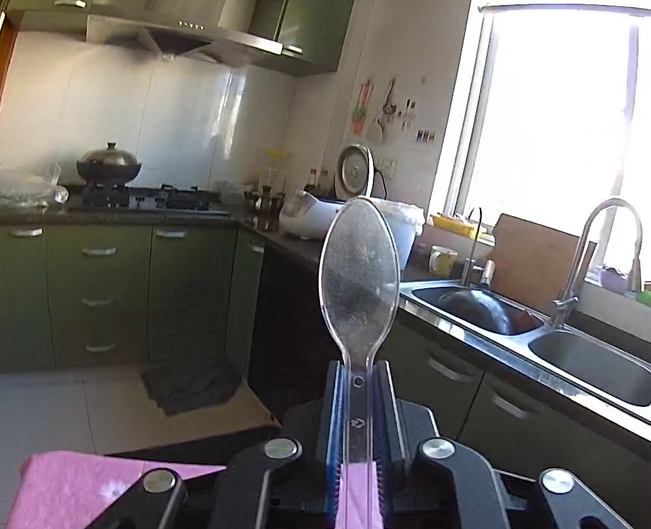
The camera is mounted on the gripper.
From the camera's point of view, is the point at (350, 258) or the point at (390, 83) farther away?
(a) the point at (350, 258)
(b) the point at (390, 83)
b

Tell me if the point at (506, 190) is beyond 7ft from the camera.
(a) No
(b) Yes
a

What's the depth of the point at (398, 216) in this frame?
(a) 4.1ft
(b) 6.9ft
a

